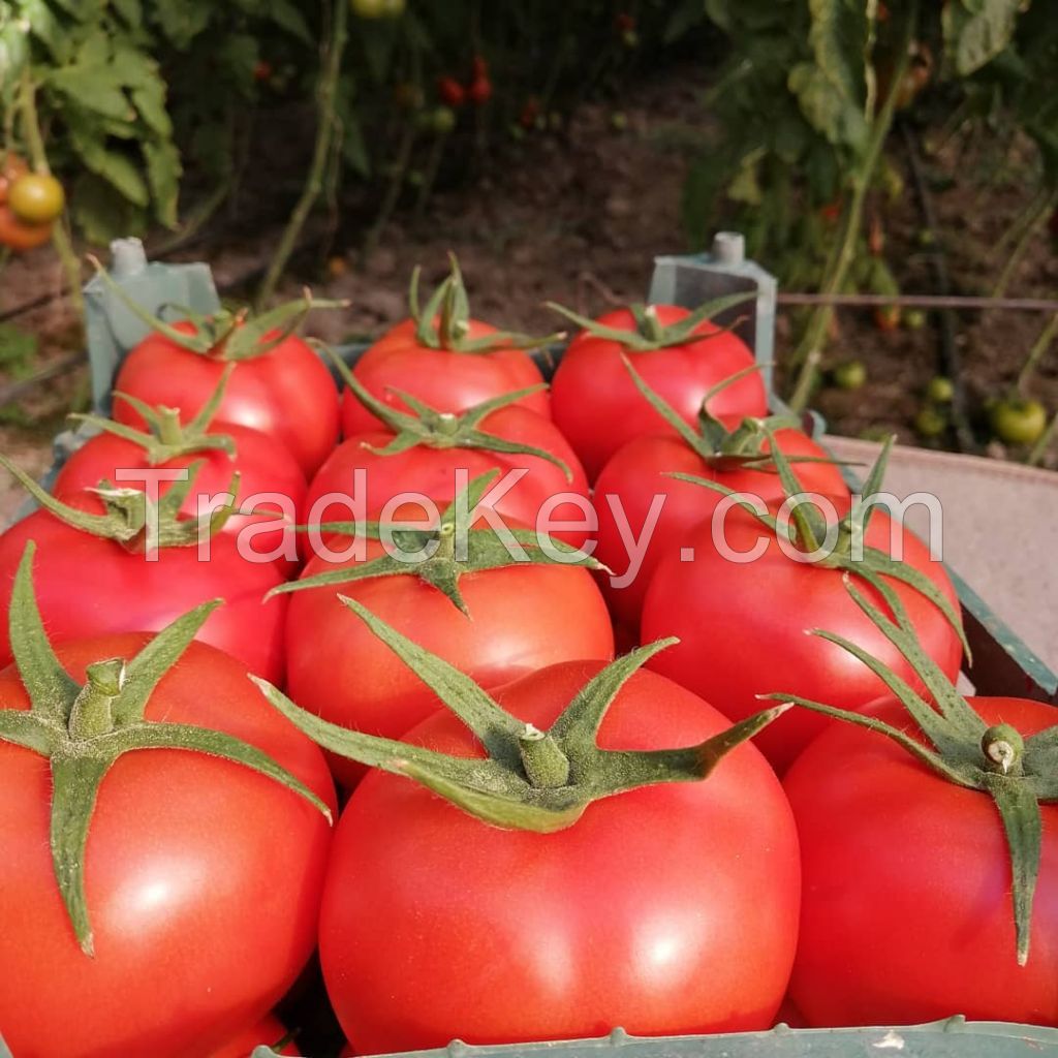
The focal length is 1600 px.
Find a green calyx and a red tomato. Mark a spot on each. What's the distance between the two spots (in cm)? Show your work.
Green calyx: pixel (521, 748), depth ~ 26.9 cm
Red tomato: pixel (565, 894), depth ~ 26.3 cm
Difference across the image ~ 2.4 cm
Depth difference = 26.9 - 26.3 = 0.6 cm
Distance = sqrt(difference across the image**2 + depth difference**2) = sqrt(2.4**2 + 0.6**2) = 2.5 cm
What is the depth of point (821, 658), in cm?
33.3
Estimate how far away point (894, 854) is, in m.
0.28
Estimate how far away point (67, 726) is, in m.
0.28
